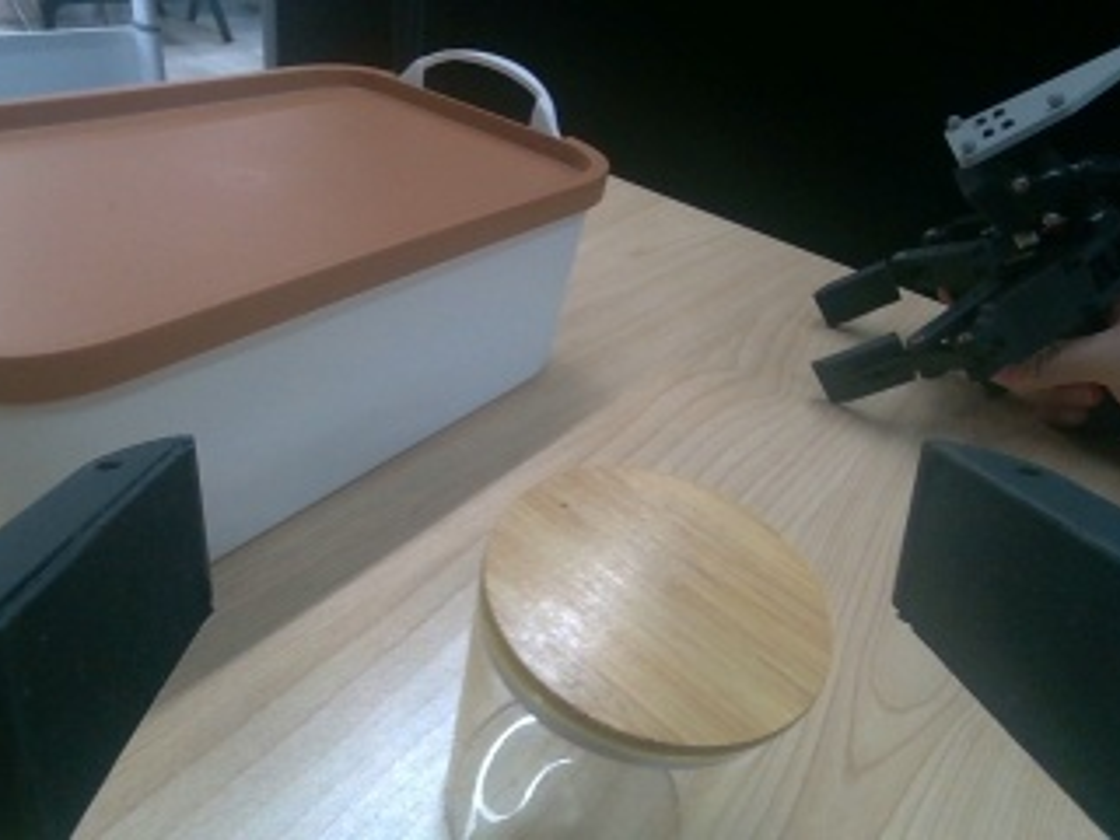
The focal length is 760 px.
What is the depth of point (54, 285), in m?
0.203
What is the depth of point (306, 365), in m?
0.229
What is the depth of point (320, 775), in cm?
19.5
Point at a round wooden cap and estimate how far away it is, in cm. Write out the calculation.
Position in the image: (652, 603)
Edges: (483, 561), (825, 675)
Size in the image = √((825 - 483)² + (675 - 561)²) = 360 px
True size ≈ 6.5 cm
Distance = focal length · true size / size in the image = 760 · 6.5 / 360 = 13.7 cm
